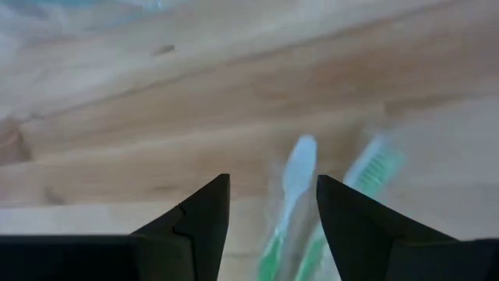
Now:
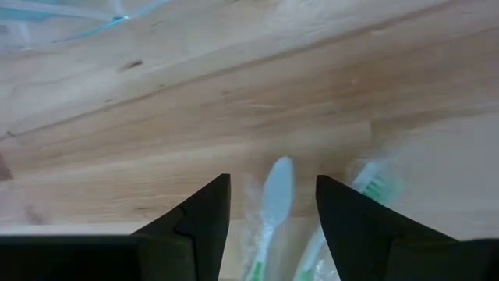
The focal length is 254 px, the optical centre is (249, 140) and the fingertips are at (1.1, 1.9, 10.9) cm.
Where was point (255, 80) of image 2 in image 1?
[277, 66]
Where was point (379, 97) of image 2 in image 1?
[388, 83]
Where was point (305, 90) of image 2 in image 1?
[321, 76]
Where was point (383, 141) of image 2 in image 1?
[389, 122]
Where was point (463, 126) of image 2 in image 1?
[463, 110]
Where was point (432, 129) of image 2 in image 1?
[435, 112]
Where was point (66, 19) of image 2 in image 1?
[104, 6]
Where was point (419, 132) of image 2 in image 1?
[424, 114]
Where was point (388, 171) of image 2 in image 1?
[392, 148]
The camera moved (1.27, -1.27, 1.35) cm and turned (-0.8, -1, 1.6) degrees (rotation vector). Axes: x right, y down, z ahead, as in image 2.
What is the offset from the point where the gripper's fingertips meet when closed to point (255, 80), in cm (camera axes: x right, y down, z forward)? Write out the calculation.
In image 1: (277, 66)
Lens distortion: small
With the camera's turn undone = (277, 66) rotated by (0.8, 1, -1.6) degrees = (279, 61)
Parallax in x = 279 - 255 = 24 px
Pixels from centre = 279 - 249 = 30 px
Depth = (focal length · move right - pixels from centre · move ahead) / parallax = (254 · 1.27 - 30 · 1.35) / 24 = (322.58 - 40.5) / 24 = 282.08 / 24 = 11.8 cm
Right of the camera = (x - centre x) · depth / focal length = (255 - 249) · 11.8 / 254 = 0.3 cm
Down from the camera = (y - centre y) · depth / focal length = (80 - 140) · 11.8 / 254 = -2.8 cm
From the fingertips = (right, down, depth) - fingertips = (0.3, -2.8, 11.8) - (1.1, 1.9, 10.9) = (-0.8, -4.7, 0.9) cm
If I closed now, would that point be between the fingertips? no
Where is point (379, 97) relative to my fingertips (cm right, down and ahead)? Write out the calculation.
In image 1: (388, 83)
Lens distortion: small
With the camera's turn undone = (388, 83) rotated by (0.8, 1, -1.6) degrees = (393, 75)
Parallax in y = 75 - 97 = -22 px
Pixels from centre = 75 - 140 = -65 px
Depth = (focal length · move down - pixels from centre · move ahead) / parallax = (254 · (-1.27) - (-65) · 1.35) / (-22) = (-322.58 - (-87.75)) / (-22) = -234.83 / (-22) = 10.7 cm
Right of the camera = (x - centre x) · depth / focal length = (379 - 249) · 10.7 / 254 = 5.5 cm
Down from the camera = (y - centre y) · depth / focal length = (97 - 140) · 10.7 / 254 = -1.8 cm
From the fingertips = (right, down, depth) - fingertips = (5.5, -1.8, 10.7) - (1.1, 1.9, 10.9) = (4.4, -3.7, -0.2) cm
If I closed now, would that point be between the fingertips? no
